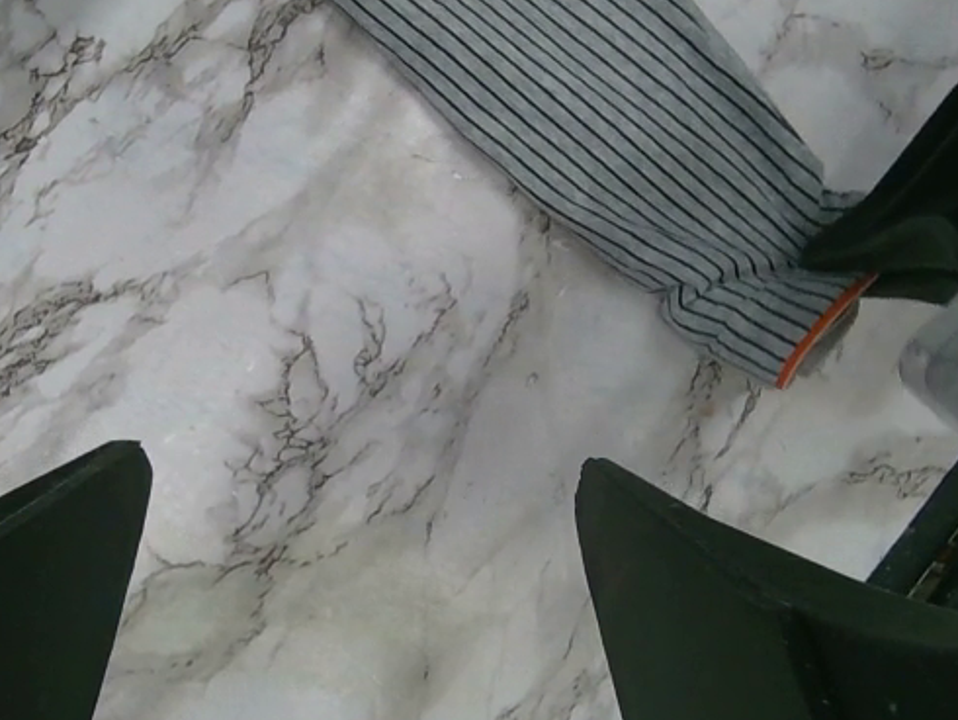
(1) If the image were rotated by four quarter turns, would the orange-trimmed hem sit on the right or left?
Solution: right
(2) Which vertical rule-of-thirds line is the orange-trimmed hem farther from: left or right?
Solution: left
